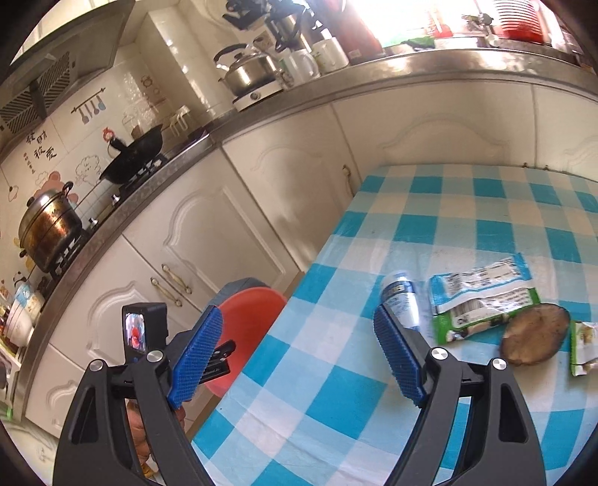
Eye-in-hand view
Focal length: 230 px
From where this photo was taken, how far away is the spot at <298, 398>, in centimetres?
around 18.5 centimetres
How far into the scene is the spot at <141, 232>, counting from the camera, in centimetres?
around 51.9 centimetres
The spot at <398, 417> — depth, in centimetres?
around 13.6 centimetres
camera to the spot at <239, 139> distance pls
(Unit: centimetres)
around 60.5 centimetres
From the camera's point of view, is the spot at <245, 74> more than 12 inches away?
yes
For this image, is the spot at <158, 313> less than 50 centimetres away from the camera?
yes
